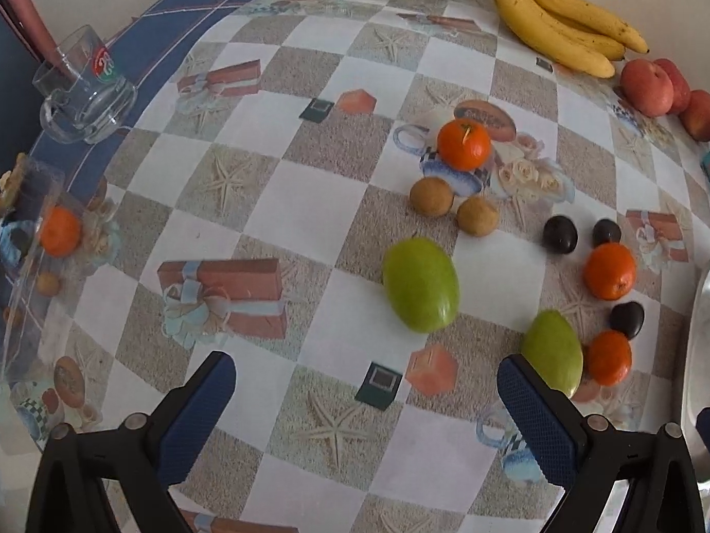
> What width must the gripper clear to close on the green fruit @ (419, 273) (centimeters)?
About 3.7 cm across.
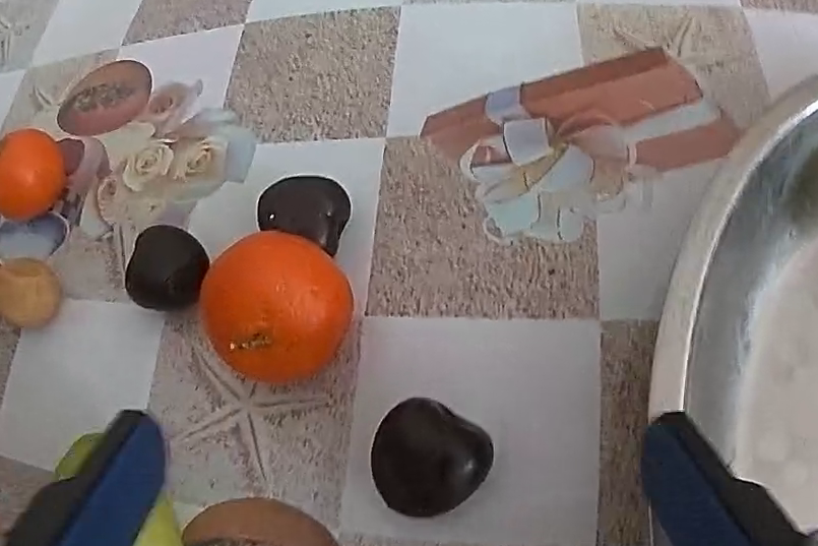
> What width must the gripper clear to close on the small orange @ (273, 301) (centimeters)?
About 3.8 cm across.
